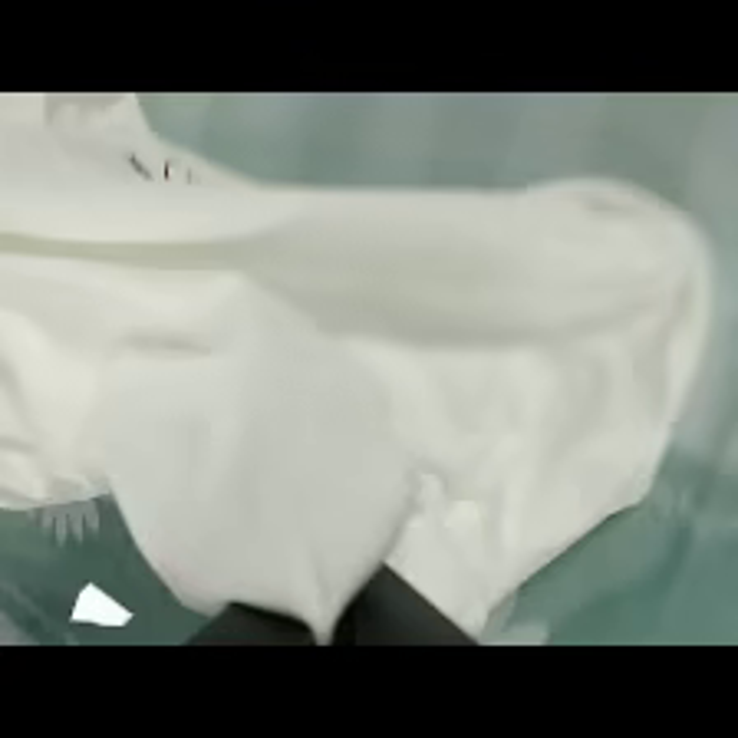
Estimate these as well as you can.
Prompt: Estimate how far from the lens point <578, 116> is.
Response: Around 12 in

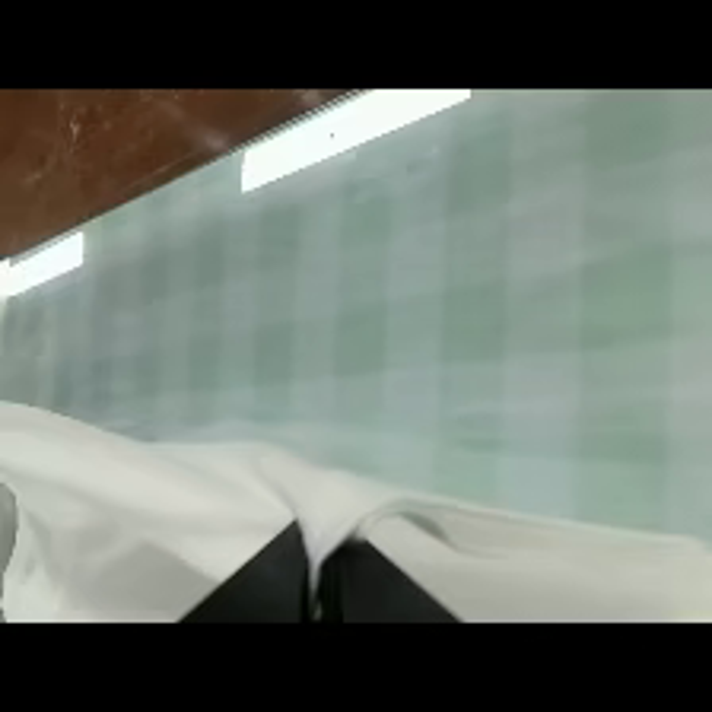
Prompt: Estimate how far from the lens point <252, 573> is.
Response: Around 6 in

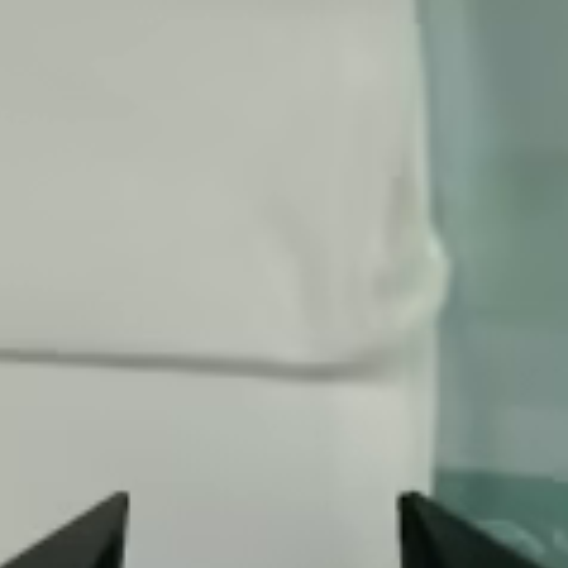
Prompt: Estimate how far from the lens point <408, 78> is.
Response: Around 9 in

